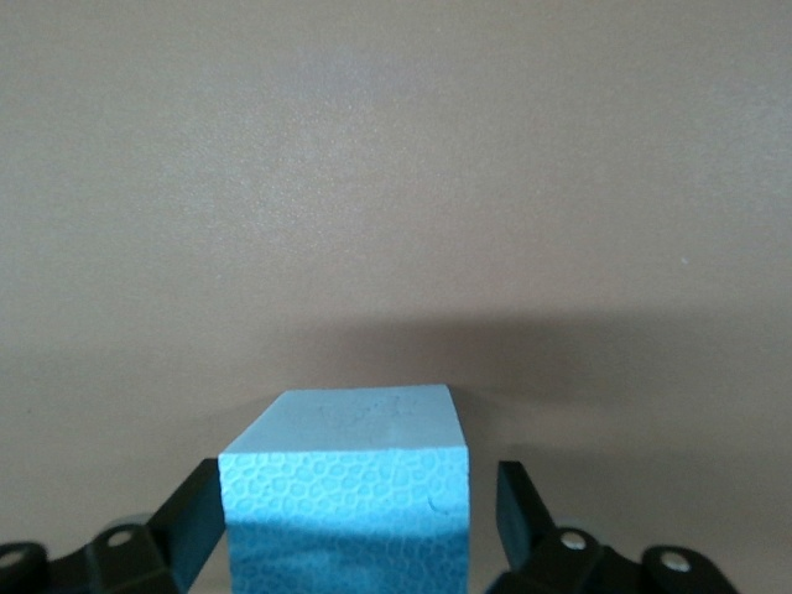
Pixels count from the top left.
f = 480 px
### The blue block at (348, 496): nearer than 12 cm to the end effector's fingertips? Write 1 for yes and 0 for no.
1

